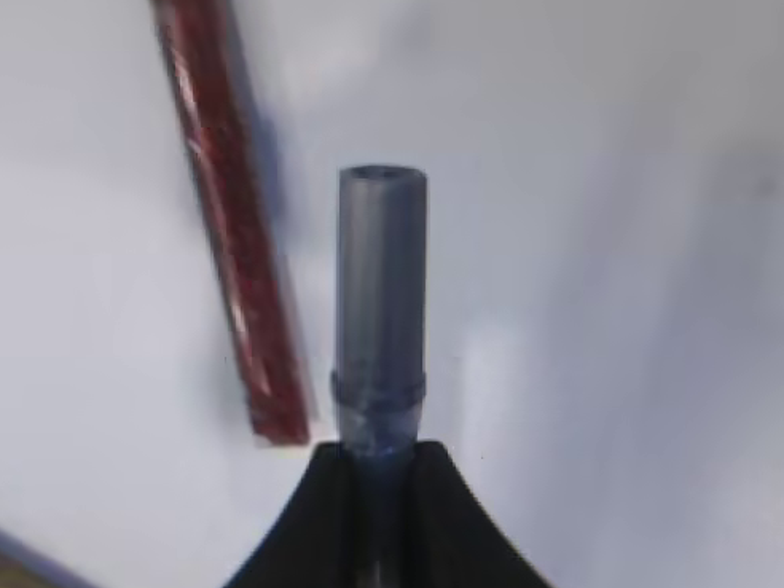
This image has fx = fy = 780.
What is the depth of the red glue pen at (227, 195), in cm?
16.9
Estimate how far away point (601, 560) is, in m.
0.199
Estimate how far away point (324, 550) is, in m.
0.086
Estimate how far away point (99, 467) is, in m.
0.200
